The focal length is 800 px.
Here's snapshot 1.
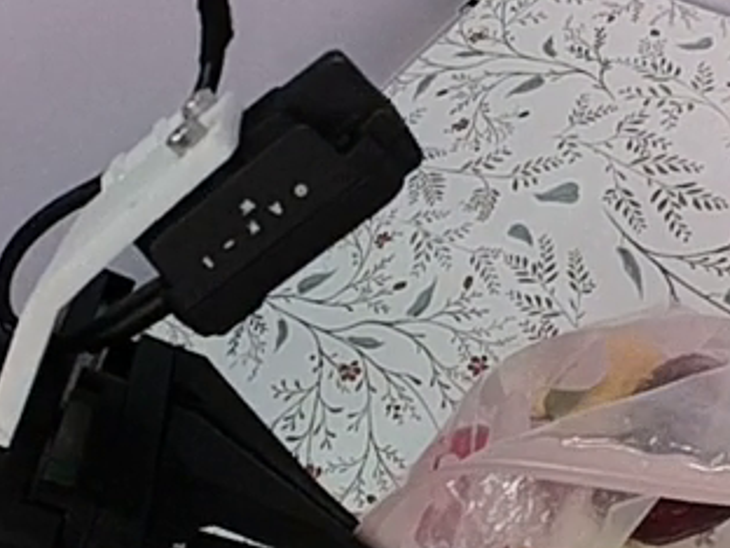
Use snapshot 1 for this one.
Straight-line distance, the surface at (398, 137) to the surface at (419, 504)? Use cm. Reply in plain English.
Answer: Best guess: 9.6 cm.
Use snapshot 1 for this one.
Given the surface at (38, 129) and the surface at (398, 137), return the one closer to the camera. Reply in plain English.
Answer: The surface at (398, 137), it seems.
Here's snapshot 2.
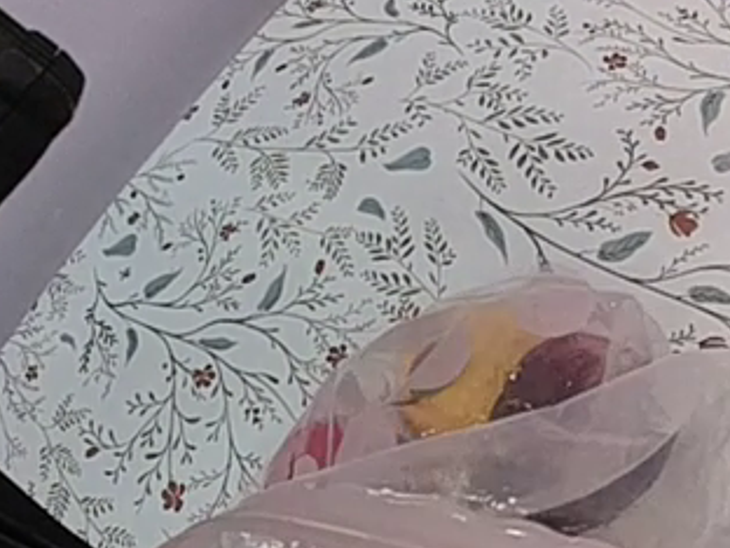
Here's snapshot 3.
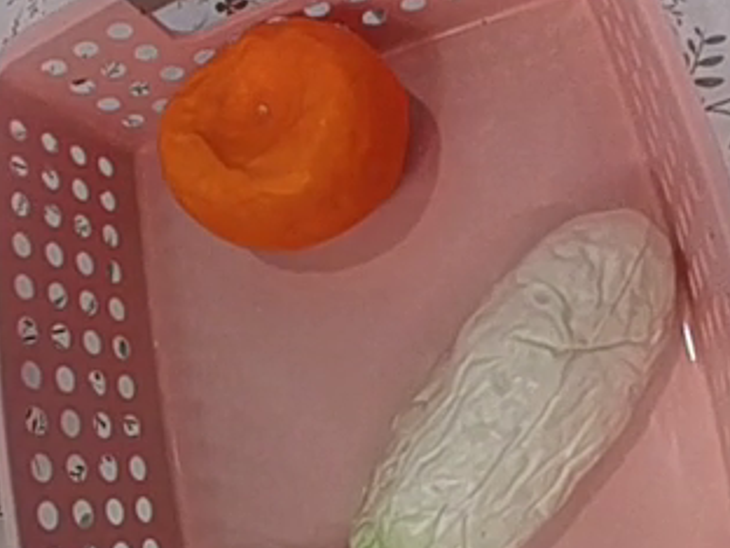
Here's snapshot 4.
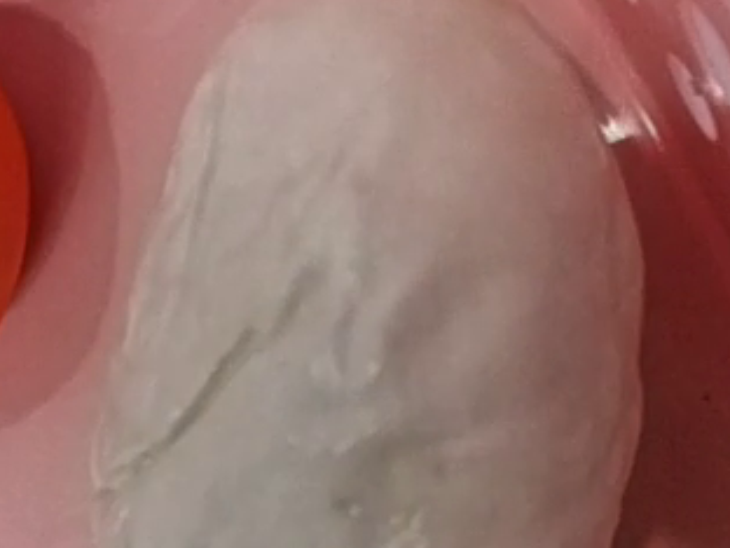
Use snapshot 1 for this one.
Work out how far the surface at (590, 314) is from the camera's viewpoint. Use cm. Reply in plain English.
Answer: 46.2 cm, roughly.
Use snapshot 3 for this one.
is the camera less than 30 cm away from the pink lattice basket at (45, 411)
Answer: yes
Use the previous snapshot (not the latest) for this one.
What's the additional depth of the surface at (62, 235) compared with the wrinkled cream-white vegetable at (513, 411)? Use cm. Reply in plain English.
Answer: 6.8 cm.
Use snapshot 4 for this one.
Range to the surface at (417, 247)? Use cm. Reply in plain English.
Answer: The surface at (417, 247) sits about 6.4 cm away.
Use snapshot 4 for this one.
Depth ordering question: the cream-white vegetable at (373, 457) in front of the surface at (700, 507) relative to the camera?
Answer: yes
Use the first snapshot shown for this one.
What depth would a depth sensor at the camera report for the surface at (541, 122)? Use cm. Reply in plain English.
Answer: That's 57.2 cm.
